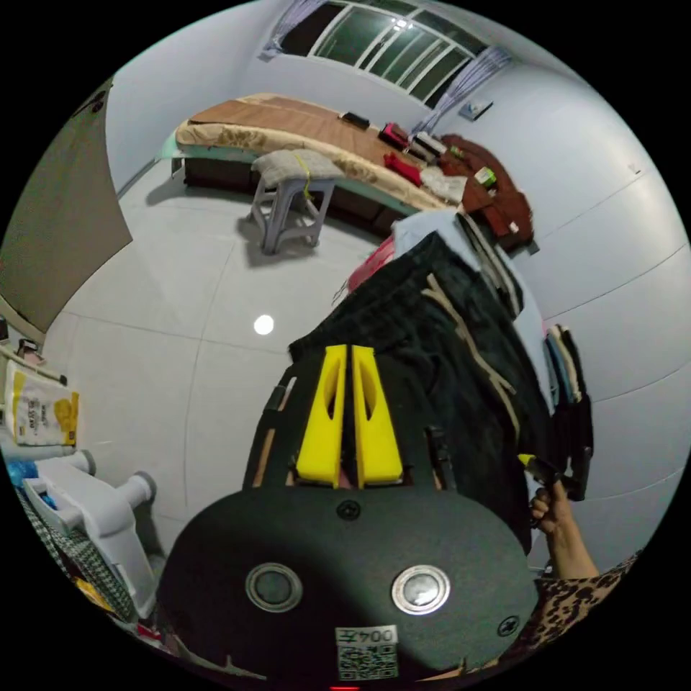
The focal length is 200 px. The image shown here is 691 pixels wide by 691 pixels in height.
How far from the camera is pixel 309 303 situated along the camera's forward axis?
1232 mm

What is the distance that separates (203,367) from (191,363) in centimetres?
7.4

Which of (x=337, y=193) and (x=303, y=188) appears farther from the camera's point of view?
(x=337, y=193)

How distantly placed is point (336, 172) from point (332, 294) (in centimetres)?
76.1

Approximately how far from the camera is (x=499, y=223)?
1161 mm

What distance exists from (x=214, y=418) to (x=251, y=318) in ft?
1.882

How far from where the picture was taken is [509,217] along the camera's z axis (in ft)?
3.688

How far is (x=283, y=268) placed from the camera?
1220 mm

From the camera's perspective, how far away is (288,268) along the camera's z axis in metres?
1.236

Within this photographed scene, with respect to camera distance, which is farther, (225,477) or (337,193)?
(337,193)

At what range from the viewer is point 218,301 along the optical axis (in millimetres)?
1001

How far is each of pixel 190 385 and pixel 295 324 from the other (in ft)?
2.209

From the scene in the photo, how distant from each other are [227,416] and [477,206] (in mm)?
2390

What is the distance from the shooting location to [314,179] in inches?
33.54

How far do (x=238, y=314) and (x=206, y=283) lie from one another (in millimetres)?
309

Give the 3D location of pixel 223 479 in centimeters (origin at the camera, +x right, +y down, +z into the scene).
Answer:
(-61.9, 61.6, 76.1)

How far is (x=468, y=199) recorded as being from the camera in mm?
1337

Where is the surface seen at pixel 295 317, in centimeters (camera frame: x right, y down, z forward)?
(-32.4, -21.3, 116.8)

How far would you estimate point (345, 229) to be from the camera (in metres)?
1.547

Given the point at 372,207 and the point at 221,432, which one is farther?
the point at 372,207

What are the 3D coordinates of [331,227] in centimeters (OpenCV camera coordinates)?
(-15.3, -103.6, 148.5)
